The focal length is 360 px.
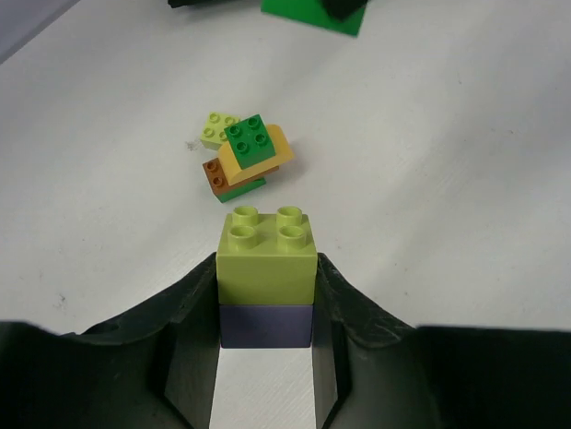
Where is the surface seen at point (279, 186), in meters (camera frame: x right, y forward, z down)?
(-0.006, 0.341, -0.026)

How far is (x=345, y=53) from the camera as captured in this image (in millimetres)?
377

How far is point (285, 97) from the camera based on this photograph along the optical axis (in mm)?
369

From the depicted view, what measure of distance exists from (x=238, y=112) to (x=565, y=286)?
13.00 inches

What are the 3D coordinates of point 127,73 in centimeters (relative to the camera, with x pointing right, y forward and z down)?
(-17.6, 39.7, -15.7)

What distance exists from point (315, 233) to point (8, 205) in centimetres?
31.7

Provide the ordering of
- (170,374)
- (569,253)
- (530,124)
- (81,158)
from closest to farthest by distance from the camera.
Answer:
(170,374) < (569,253) < (530,124) < (81,158)

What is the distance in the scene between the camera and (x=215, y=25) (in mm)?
404

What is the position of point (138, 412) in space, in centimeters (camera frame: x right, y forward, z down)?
(-2.6, 6.3, 3.6)

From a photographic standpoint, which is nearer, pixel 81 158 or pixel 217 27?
pixel 81 158

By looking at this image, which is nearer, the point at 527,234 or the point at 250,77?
the point at 527,234

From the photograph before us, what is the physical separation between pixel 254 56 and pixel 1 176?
299 mm

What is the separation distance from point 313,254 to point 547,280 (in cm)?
28.2

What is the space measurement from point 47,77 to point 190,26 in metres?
0.175

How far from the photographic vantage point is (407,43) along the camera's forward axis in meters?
0.374

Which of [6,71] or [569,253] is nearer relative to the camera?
[569,253]

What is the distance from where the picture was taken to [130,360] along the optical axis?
5.4 centimetres

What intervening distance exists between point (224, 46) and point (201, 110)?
0.081 m

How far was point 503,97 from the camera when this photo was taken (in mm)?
347

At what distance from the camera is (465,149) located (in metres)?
0.335

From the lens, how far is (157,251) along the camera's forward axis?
0.334 m

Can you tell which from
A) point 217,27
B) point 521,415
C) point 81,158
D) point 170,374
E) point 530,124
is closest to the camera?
point 521,415

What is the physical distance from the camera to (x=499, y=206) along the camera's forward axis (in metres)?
0.317
